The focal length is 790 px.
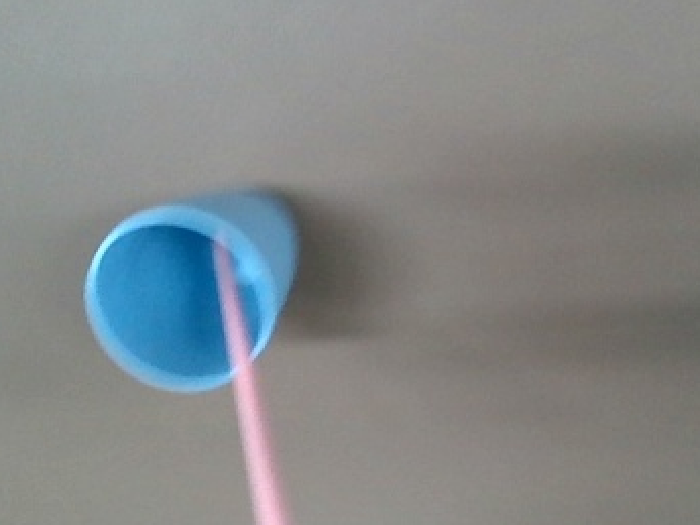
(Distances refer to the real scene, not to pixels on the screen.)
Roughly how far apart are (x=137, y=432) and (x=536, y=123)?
29.3cm

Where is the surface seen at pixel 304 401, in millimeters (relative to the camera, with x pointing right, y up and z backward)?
(-26, -81, -456)

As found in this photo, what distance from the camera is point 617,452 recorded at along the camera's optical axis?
0.436 metres

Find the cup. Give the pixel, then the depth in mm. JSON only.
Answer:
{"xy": [161, 310], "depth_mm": 387}

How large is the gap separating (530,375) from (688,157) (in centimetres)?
14.2

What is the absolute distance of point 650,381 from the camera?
0.421 meters

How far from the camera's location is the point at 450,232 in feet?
1.358

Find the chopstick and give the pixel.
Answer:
(263,456)

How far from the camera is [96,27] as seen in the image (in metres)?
0.411

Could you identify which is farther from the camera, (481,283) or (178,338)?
(481,283)

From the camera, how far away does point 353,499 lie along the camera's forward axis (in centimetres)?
47.1

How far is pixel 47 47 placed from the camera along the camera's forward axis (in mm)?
418

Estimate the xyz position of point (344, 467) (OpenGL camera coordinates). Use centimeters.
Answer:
(-0.3, -12.1, -46.5)

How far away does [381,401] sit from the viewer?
449 millimetres

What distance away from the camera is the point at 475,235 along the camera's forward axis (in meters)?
0.412

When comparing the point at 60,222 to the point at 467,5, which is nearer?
the point at 467,5

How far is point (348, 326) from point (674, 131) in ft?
0.651

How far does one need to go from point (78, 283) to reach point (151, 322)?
0.099 meters

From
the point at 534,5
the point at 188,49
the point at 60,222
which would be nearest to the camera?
the point at 534,5
